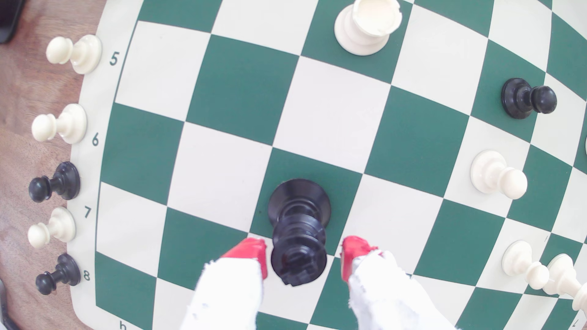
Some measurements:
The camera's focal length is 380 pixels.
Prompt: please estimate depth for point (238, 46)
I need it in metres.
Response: 0.137m

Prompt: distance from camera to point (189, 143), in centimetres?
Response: 14.5cm

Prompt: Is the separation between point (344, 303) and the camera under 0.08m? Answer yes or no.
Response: No

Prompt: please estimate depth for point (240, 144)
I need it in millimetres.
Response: 145mm

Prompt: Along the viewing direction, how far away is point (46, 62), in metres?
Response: 0.135m

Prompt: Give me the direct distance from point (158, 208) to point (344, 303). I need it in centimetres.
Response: 9.2cm

